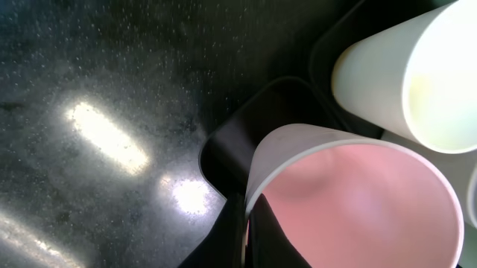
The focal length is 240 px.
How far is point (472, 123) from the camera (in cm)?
13.8
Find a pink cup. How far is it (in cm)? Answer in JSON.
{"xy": [361, 198], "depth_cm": 13.1}
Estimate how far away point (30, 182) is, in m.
0.17
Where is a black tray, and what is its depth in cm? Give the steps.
Location: (285, 104)
Opposite edges: (202, 175), (317, 97)
Size in pixels = √((317 − 202)² + (175 − 97)²) = 139 px
Real size ≈ 11.3 cm
Distance from the camera = focal length × real size ÷ size in pixels = 240 × 11.3 ÷ 139 = 19.5 cm
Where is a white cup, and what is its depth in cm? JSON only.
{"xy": [405, 78], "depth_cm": 11.5}
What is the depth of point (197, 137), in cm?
19.3
